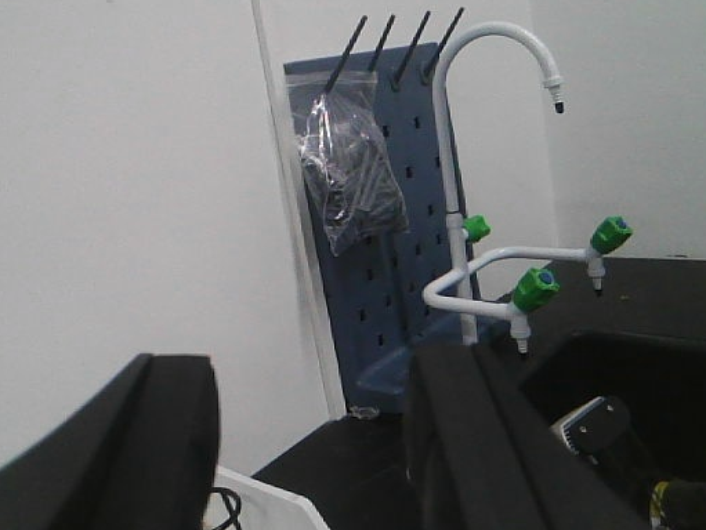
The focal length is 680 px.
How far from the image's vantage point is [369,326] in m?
1.109

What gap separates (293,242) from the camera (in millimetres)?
1012

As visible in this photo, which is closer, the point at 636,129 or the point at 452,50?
the point at 452,50

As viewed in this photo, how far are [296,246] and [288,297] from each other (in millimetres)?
77

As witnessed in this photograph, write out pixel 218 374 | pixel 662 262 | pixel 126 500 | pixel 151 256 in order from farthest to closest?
1. pixel 662 262
2. pixel 218 374
3. pixel 151 256
4. pixel 126 500

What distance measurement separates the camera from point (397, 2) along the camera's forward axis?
115.5 centimetres

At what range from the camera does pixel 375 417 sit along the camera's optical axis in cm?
106.0

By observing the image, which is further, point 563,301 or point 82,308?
point 563,301

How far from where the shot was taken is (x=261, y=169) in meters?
0.956

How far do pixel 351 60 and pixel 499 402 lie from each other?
3.307 feet

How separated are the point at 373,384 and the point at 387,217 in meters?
0.258

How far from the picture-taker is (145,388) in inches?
4.04

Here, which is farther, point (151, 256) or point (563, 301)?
point (563, 301)

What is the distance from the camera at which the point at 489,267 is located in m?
1.435

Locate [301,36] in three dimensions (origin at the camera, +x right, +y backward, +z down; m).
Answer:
(-0.074, -0.994, -0.341)

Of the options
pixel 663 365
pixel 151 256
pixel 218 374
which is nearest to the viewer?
pixel 151 256

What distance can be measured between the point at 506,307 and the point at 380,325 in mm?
279

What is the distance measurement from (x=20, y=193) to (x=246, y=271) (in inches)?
12.92

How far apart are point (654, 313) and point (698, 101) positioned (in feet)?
1.510

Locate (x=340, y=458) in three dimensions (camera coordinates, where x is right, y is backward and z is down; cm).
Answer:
(-1.7, -97.4, 27.0)

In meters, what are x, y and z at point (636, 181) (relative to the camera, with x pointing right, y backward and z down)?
(0.624, -1.536, -0.186)

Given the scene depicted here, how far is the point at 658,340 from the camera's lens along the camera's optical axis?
3.802ft

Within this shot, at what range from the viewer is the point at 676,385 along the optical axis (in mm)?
1132
